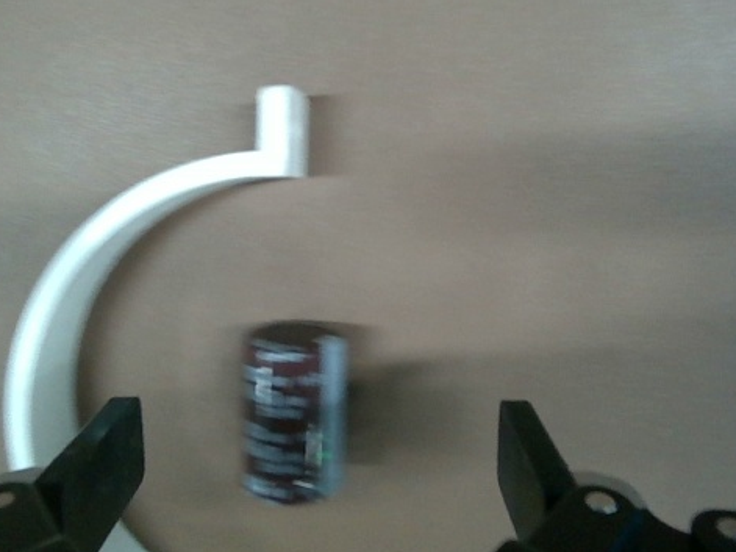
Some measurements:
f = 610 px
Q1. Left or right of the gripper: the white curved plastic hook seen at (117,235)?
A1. I'd say left.

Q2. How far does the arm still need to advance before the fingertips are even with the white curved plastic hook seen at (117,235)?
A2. Around 1.9 cm forward.

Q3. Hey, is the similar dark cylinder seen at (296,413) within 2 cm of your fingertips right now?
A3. Yes

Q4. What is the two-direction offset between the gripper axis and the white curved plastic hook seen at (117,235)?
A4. Move the gripper 6.1 cm left and 5.1 cm up.

